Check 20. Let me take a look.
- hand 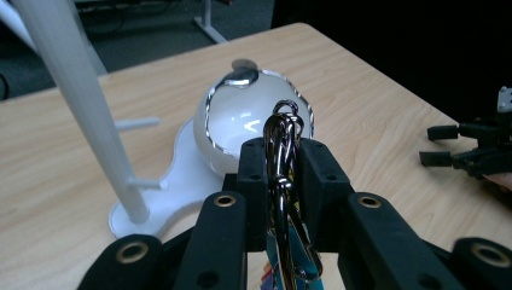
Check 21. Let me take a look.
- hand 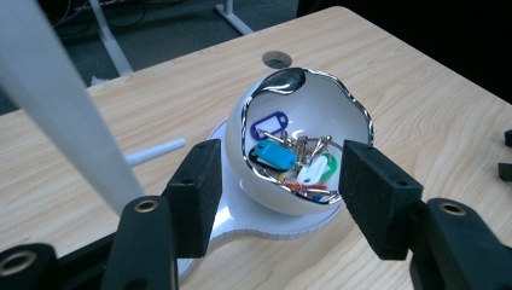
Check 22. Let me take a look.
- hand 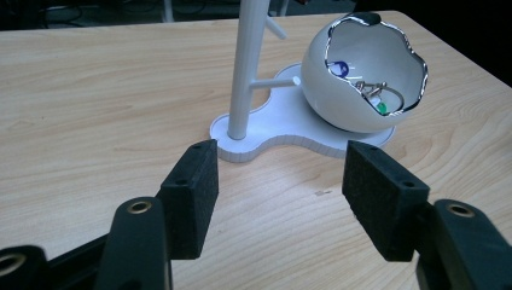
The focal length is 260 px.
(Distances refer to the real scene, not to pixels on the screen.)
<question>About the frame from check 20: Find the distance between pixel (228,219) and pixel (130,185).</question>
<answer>About 181 millimetres.</answer>
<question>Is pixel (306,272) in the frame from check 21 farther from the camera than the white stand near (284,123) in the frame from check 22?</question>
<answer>No.</answer>
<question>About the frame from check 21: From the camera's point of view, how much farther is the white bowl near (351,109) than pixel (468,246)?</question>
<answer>About 202 millimetres.</answer>
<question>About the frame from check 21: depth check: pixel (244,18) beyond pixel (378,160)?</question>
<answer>Yes.</answer>
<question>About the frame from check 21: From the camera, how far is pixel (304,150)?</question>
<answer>About 274 millimetres.</answer>
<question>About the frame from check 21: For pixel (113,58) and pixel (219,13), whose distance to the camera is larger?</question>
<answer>Pixel (219,13).</answer>
